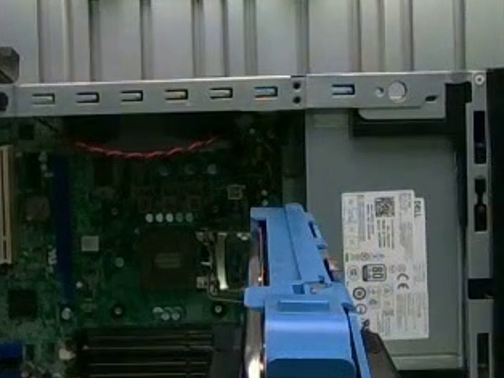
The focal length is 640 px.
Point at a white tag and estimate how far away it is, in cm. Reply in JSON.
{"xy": [384, 222], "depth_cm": 32.6}
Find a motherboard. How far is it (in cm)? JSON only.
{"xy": [106, 237], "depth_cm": 47.0}
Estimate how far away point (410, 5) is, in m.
0.482
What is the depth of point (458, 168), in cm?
32.2
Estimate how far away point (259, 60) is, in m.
0.484
